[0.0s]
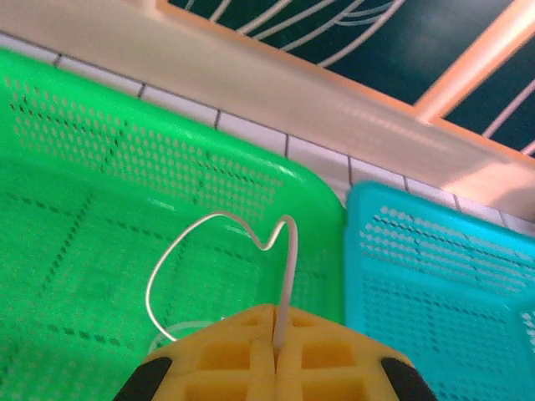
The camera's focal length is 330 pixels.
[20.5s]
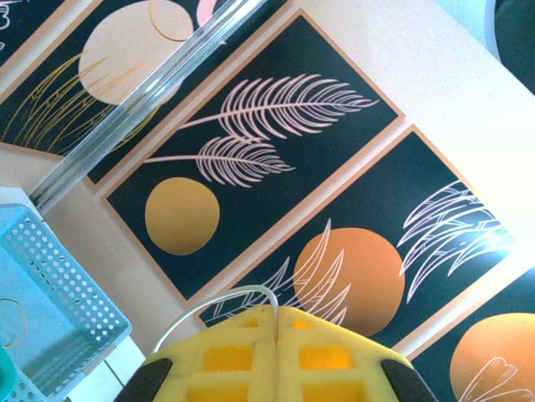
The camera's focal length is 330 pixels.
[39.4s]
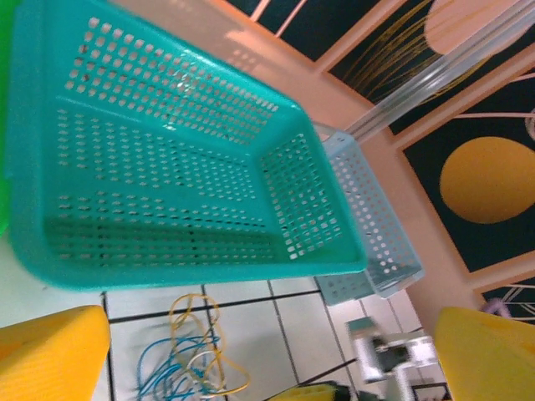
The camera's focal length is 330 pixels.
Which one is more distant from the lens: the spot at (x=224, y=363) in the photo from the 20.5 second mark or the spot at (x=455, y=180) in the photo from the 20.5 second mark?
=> the spot at (x=455, y=180) in the photo from the 20.5 second mark
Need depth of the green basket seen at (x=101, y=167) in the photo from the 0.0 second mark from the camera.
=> about 0.311 meters
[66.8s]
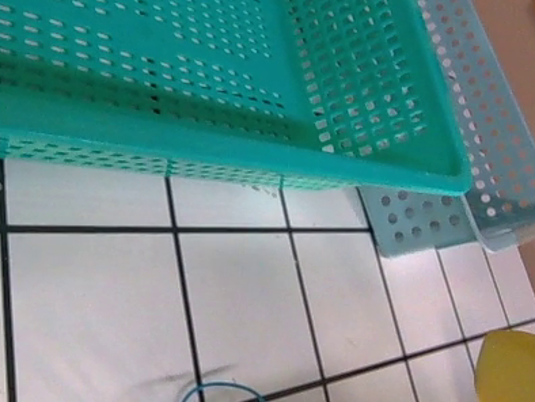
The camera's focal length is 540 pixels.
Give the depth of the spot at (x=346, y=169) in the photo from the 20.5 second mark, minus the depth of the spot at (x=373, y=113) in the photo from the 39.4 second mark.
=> -0.120 meters
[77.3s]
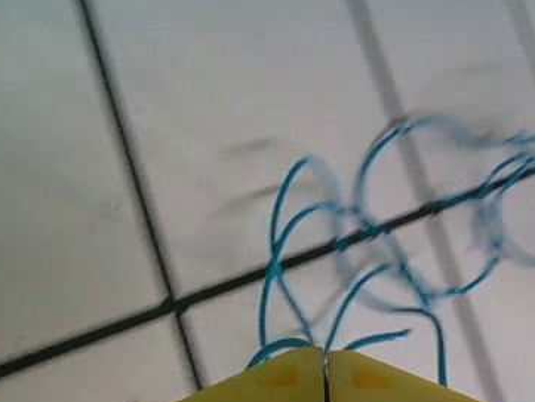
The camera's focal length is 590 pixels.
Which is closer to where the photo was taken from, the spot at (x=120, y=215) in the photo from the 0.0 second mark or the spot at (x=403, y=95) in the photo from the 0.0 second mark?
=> the spot at (x=120, y=215) in the photo from the 0.0 second mark
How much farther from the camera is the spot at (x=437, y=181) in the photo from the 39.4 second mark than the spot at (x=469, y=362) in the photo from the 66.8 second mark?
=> 0.228 meters
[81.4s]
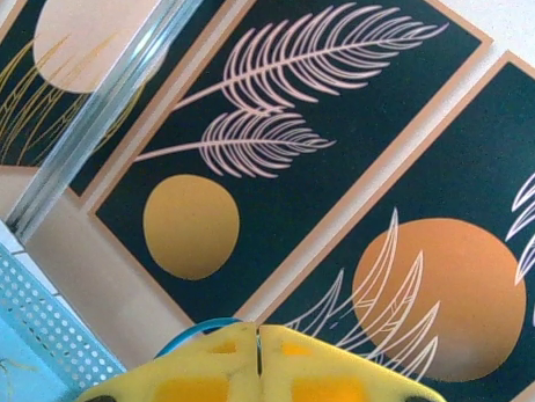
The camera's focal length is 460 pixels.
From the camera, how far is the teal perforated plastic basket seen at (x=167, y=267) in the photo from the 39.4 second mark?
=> about 0.205 meters
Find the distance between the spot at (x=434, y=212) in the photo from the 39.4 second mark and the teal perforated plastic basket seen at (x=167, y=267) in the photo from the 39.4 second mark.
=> about 0.675 meters
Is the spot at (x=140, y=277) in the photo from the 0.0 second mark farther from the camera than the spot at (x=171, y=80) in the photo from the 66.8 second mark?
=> no
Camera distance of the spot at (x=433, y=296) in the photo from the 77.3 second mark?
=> about 0.200 meters
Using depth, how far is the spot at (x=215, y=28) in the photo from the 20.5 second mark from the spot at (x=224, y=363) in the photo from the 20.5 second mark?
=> about 0.771 meters
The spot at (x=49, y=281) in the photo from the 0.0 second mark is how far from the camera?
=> about 0.265 meters
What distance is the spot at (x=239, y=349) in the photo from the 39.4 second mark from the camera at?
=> about 0.338 meters
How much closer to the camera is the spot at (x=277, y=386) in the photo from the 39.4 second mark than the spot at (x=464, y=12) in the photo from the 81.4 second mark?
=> 0.277 meters
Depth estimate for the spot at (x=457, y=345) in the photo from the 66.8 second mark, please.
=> about 0.494 meters
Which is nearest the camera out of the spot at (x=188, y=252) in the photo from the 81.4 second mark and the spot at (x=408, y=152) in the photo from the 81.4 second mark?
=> the spot at (x=408, y=152) in the photo from the 81.4 second mark
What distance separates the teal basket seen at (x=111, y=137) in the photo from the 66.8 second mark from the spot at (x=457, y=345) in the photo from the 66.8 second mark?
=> about 0.416 meters
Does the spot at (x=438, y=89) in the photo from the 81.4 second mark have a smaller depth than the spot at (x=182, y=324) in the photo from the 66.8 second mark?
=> no
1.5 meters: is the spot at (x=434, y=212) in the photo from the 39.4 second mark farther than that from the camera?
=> no
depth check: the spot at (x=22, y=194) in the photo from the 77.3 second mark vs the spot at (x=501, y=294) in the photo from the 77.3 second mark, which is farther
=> the spot at (x=501, y=294) in the photo from the 77.3 second mark
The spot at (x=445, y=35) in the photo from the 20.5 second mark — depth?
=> about 0.665 meters
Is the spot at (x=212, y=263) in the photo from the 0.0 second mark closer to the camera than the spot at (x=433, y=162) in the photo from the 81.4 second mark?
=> yes
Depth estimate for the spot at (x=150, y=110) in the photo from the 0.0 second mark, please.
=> about 0.274 meters
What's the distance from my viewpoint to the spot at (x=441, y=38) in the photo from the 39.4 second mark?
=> about 0.663 meters
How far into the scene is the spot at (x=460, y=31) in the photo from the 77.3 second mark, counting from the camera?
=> about 0.238 meters
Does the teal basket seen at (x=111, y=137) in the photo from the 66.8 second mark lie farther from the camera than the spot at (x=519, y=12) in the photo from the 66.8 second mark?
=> no
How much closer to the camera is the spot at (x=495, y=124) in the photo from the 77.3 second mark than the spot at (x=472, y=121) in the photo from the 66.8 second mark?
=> 0.349 meters
